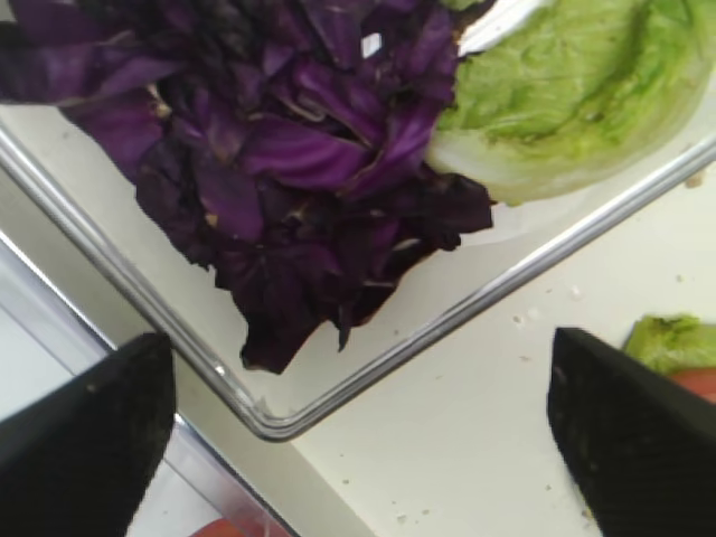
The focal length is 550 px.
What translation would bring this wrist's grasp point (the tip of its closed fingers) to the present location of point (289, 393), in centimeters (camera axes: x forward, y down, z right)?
(7.6, 2.6, -2.6)

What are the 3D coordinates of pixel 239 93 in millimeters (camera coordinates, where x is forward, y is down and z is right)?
(142, -39, -31)

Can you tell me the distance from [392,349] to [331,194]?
0.226 ft

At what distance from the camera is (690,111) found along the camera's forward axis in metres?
0.141

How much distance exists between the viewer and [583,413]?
0.298 feet

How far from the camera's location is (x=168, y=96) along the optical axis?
144mm

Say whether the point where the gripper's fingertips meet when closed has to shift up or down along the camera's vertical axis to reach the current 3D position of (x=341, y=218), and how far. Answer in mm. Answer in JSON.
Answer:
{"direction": "up", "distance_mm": 35}

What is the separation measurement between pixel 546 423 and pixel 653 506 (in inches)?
1.39

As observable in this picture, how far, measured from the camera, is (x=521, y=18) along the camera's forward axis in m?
0.160

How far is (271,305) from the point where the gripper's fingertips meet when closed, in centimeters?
5.1

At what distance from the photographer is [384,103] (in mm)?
152

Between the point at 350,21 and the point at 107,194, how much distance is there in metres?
0.090

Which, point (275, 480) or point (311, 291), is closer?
point (311, 291)

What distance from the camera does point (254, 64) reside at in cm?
14.2

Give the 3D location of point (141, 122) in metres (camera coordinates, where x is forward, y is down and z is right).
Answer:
(0.144, -0.031, -0.057)

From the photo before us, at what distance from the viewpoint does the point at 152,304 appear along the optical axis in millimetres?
180

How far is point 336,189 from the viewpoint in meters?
0.154

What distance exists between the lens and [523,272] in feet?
0.626

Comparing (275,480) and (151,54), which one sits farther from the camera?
(275,480)

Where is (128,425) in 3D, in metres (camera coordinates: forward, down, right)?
(0.085, 0.028, -0.036)

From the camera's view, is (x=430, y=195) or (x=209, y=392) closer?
(x=430, y=195)

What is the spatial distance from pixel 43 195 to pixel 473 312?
144 mm

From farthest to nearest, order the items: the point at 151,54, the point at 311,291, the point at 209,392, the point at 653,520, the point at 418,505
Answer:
the point at 418,505 → the point at 209,392 → the point at 311,291 → the point at 151,54 → the point at 653,520

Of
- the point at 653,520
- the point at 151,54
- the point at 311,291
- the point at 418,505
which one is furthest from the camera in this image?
the point at 418,505

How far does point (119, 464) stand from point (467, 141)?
11.2 cm

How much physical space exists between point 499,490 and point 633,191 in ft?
0.413

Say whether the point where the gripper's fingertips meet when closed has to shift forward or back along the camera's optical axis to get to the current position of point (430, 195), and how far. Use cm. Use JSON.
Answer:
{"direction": "forward", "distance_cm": 2.4}
